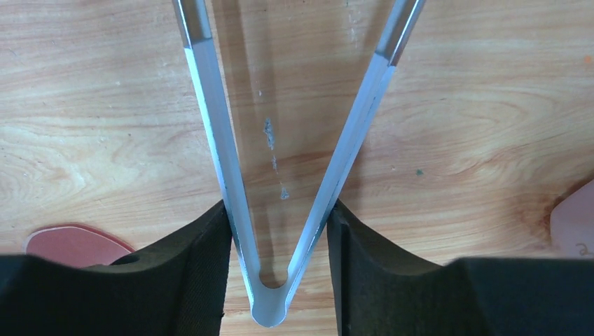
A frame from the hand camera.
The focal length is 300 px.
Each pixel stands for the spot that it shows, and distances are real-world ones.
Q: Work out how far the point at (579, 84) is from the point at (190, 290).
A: about 6.3 inches
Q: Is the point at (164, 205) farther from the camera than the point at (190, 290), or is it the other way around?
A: the point at (164, 205)
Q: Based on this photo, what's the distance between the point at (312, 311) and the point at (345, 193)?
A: about 3.6 inches
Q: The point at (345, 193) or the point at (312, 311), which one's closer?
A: the point at (345, 193)
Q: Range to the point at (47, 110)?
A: about 5.2 inches
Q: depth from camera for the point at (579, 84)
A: about 4.7 inches
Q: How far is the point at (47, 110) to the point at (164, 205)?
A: about 2.6 inches
